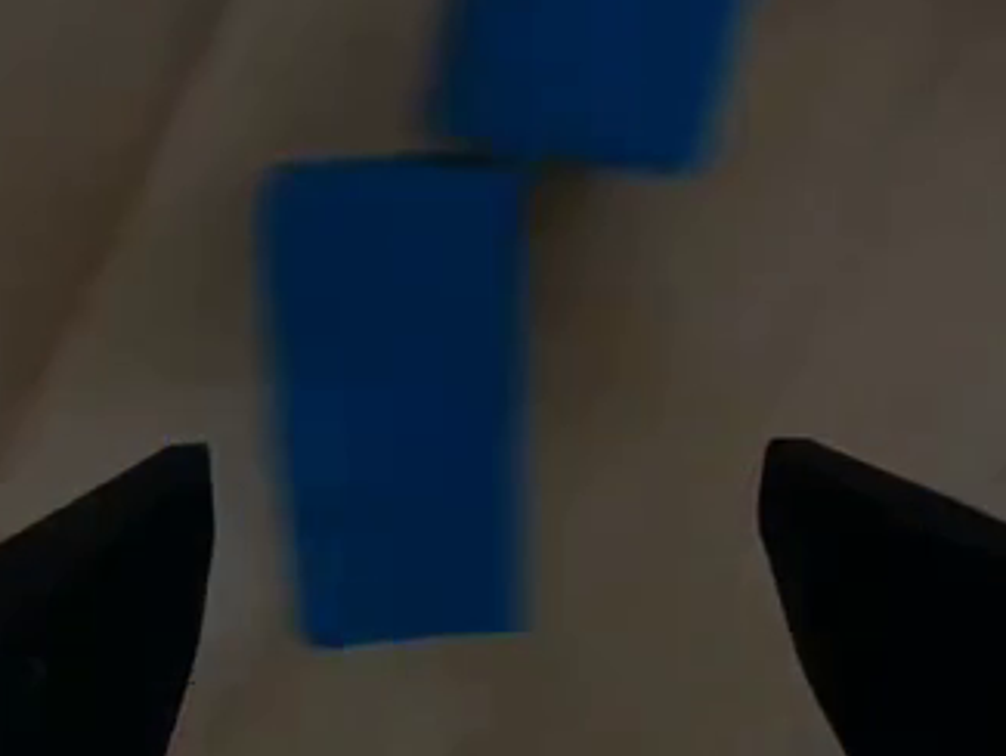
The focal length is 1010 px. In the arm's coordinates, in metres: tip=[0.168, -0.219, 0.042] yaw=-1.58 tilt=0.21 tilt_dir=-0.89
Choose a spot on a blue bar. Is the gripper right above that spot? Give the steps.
Blue bar: pixel (394, 398)
Spot straight below the gripper: (454, 423)
Offset right in the image ≈ -0.007 m
Offset up in the image ≈ 0.004 m
Image right, in the arm's axes = (cos(yaw), sin(yaw)) = (cos(-1.58), sin(-1.58)) = (-0.009, -1.000)
Image up, in the arm's axes = (-sin(yaw), cos(yaw)) = (1.000, -0.009)
Move = offset right × image right + offset up × image up = -0.007 × (-0.009, -1.000) + 0.004 × (1.000, -0.009) = (0.004, 0.007) m
New position = tip + move = (0.168, -0.219) + (0.004, 0.007) = (0.172, -0.212) m
Length of the move = √(0.004² + 0.007²) = 0.008 m
Lined up (within 0.02 m)? 0.008 < 0.02, so yes
